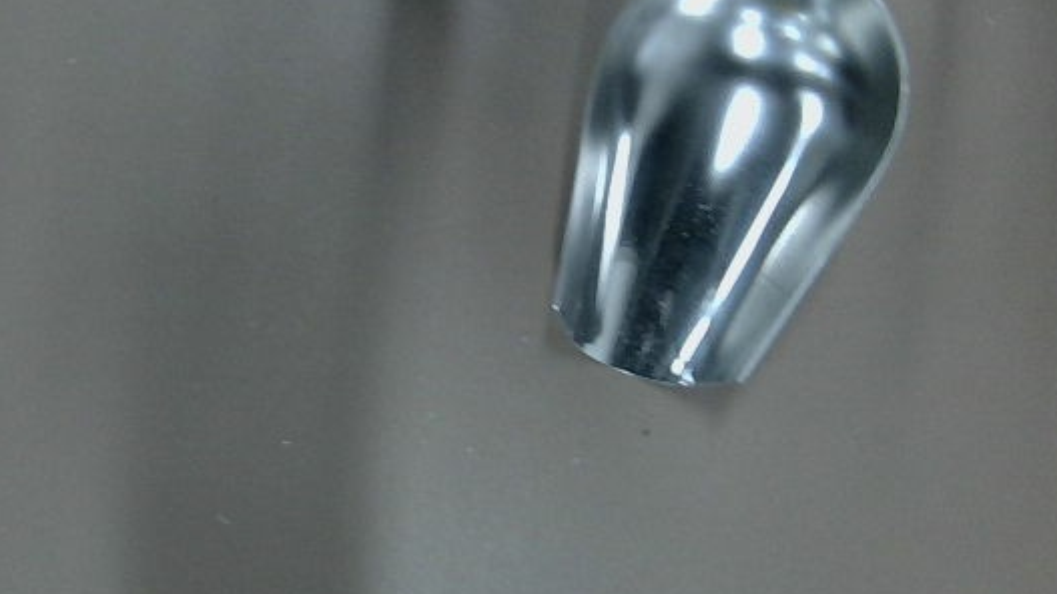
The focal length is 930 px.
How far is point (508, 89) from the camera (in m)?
0.34
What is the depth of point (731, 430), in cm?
33.7
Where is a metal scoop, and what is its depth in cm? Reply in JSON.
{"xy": [747, 117], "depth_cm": 30.2}
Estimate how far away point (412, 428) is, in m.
0.34
